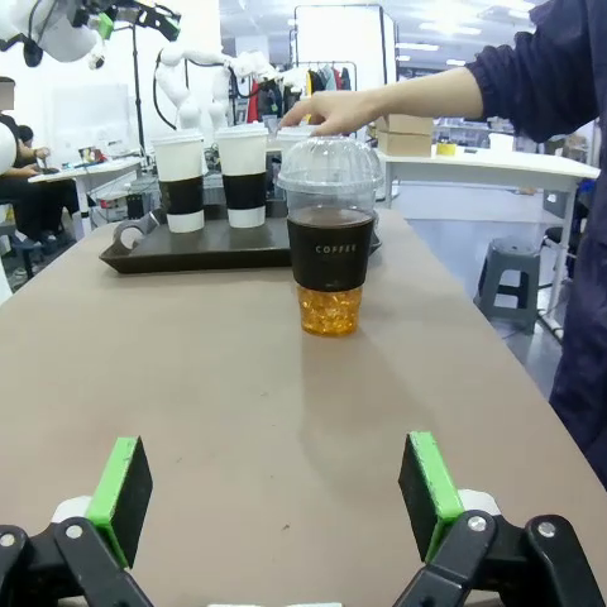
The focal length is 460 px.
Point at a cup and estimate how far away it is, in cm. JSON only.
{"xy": [177, 152], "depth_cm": 68.8}
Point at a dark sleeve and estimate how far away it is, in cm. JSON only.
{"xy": [538, 82], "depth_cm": 43.3}
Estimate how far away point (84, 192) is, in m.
2.37
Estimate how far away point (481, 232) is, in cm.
387.3
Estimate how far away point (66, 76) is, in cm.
229.0
